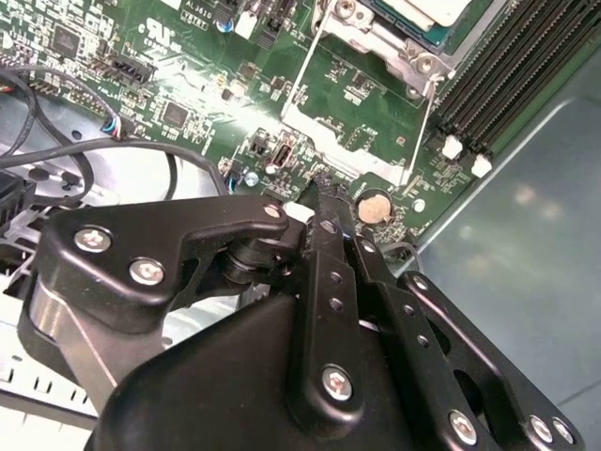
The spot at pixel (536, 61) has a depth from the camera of 17.7 centimeters.
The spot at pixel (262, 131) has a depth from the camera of 20.1 centimeters.
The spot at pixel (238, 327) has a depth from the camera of 7.2 centimeters.
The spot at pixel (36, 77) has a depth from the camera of 18.6 centimeters.
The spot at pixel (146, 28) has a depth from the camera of 17.3 centimeters.
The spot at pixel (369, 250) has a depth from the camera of 13.0 centimeters.
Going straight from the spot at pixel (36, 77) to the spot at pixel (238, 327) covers 19.1 centimeters.
